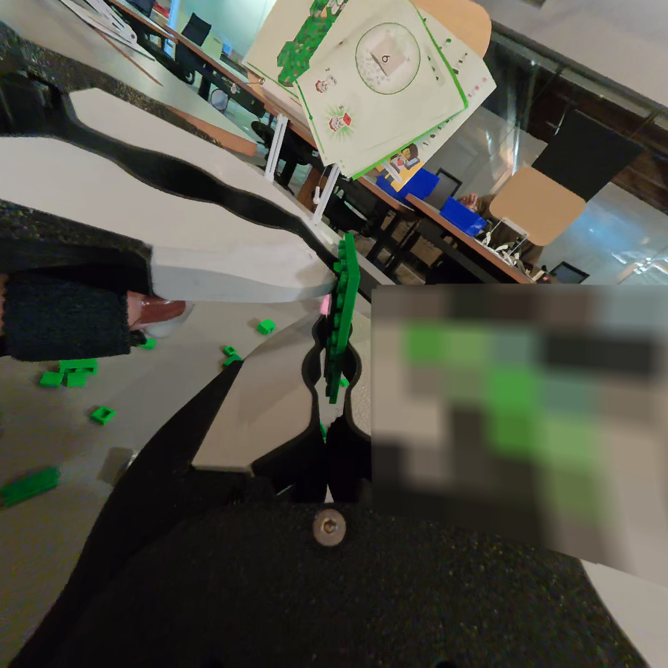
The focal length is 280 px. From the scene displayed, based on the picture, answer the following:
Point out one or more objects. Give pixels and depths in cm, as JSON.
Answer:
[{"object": "grey table", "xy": [54, 560], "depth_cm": 11.2}, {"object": "instruction booklet", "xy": [383, 83], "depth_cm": 36.9}]

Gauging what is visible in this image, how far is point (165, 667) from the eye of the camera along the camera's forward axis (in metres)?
0.04

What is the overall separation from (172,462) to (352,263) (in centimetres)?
7.4

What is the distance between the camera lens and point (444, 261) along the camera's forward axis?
5.816 ft

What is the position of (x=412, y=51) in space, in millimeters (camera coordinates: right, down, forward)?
(102, -368, 365)

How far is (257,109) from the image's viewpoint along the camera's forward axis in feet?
6.58

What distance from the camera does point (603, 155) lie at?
1101 millimetres

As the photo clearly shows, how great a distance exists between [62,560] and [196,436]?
0.359 feet

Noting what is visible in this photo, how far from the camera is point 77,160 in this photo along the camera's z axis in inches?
2.62

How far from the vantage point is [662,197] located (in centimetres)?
258.4

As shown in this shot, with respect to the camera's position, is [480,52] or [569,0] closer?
[480,52]

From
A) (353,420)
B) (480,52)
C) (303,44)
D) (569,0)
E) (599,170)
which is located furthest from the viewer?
(569,0)

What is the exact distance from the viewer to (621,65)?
2.46 metres

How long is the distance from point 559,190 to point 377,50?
131.8 centimetres

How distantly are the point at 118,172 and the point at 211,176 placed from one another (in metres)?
0.02

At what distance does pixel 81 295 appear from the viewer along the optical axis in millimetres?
68

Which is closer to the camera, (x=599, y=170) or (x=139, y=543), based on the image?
(x=139, y=543)

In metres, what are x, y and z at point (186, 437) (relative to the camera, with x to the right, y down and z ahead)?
(-0.036, 0.026, 0.069)
